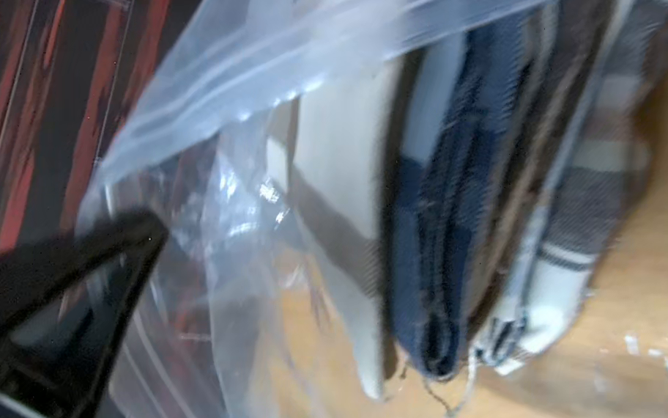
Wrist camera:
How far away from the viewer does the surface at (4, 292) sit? 156 millimetres
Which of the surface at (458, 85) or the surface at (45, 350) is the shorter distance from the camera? the surface at (45, 350)
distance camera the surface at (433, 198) 221 millimetres
